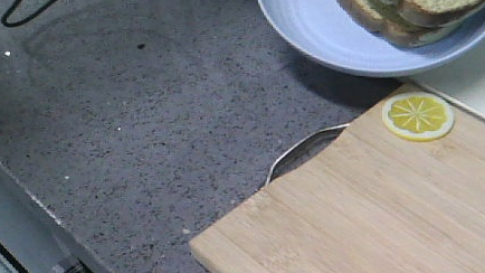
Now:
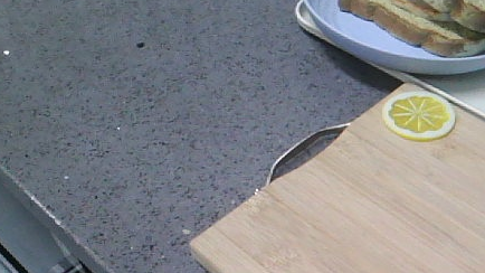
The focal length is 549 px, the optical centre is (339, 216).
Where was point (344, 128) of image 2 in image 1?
[343, 128]
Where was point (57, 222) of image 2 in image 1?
[58, 221]
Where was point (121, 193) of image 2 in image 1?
[121, 192]
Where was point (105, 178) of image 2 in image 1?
[106, 178]
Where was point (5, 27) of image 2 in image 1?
[6, 28]
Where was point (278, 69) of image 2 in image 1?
[278, 70]
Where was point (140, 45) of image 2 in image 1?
[140, 46]
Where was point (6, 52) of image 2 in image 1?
[7, 53]
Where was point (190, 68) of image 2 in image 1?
[190, 69]
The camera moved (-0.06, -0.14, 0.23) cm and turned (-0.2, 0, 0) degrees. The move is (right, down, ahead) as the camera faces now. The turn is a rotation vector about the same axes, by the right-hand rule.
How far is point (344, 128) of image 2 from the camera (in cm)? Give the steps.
Match in image 1: (343, 128)
Lens distortion: small
With the camera's turn undone = (343, 128) rotated by (0.2, 0, 0) degrees = (343, 126)
Disparity in y = 126 - 128 = -2 px, too small to triangulate
Depth by eye ≈ 44.5 cm
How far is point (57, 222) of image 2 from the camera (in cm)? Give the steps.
Match in image 1: (58, 221)
Lens distortion: small
With the camera's turn undone = (58, 221) rotated by (0.2, 0, 0) degrees = (58, 219)
Disparity in y = 219 - 222 = -3 px, too small to triangulate
Depth by eye ≈ 38.7 cm
